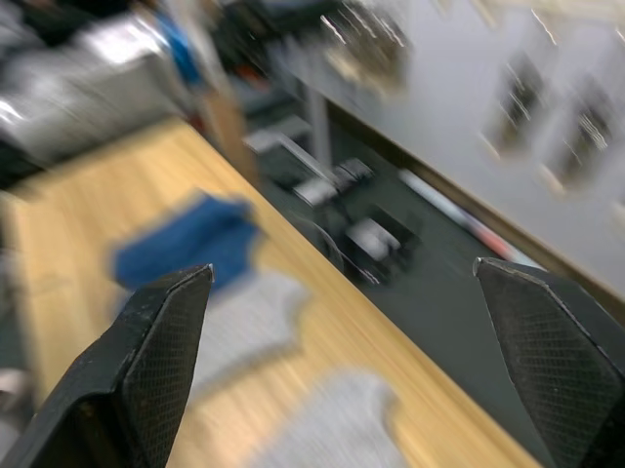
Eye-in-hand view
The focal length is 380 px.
Input: I'm wondering how far the point at (590, 453) is from the point at (265, 399). (in millimeters)
Output: 289 mm.
Input: Distance between the point at (229, 394) and the point at (106, 122) please
(in millimeters)
Output: 235 mm.
Input: Where along the depth axis is the point at (380, 393), counting from the camera? (in millimeters)
Output: 307 mm.
Input: Quick one: depth of the point at (106, 122)? (in millimeters)
Output: 239 mm.
